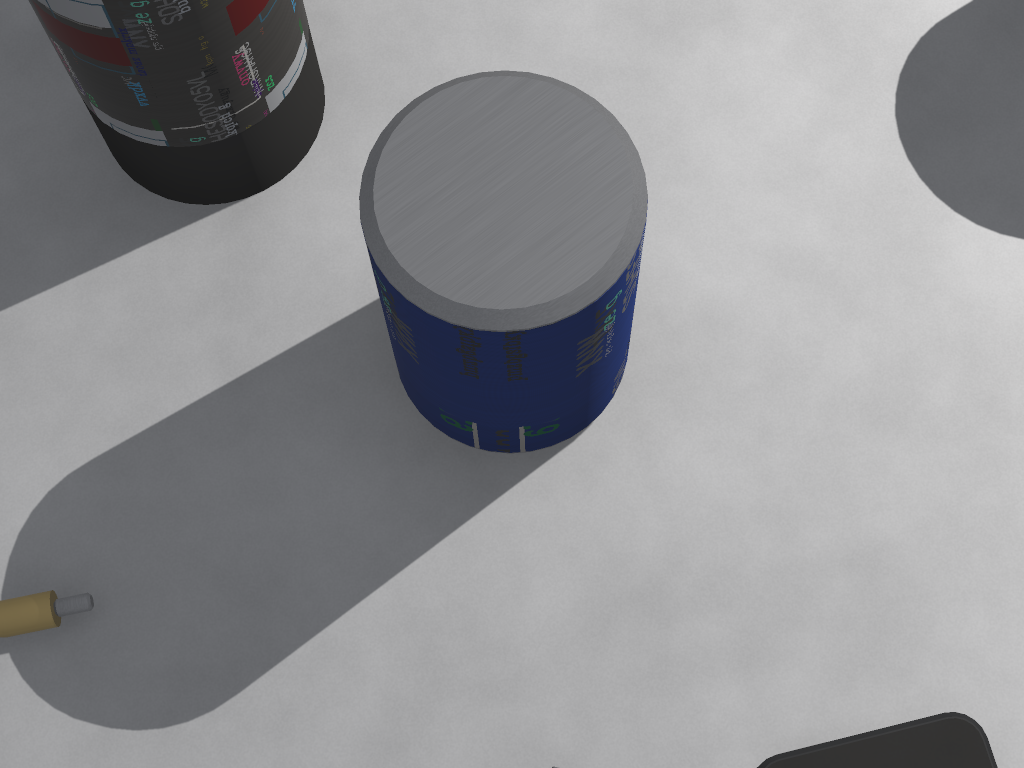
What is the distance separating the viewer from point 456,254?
393 millimetres

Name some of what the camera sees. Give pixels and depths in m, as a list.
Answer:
- plug [39, 612]: 0.465 m

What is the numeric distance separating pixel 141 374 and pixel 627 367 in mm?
155

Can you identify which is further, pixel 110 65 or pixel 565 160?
pixel 110 65

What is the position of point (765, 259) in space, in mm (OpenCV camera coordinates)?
(82, -40, 511)

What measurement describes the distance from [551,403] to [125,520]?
0.141 m

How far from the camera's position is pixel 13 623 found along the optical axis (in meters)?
0.465

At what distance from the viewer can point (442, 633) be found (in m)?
0.472

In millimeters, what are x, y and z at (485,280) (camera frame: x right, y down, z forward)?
(-7, -26, 391)

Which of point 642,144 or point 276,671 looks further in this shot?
point 642,144

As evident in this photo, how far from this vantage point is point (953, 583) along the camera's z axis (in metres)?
0.474

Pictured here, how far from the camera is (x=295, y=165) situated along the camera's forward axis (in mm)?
525

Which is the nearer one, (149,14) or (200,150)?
(149,14)

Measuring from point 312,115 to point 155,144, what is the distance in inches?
2.26

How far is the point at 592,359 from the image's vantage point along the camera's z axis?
43.3 cm

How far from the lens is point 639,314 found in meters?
0.506

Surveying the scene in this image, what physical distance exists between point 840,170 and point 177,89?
8.54 inches

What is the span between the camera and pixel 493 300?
0.389 meters
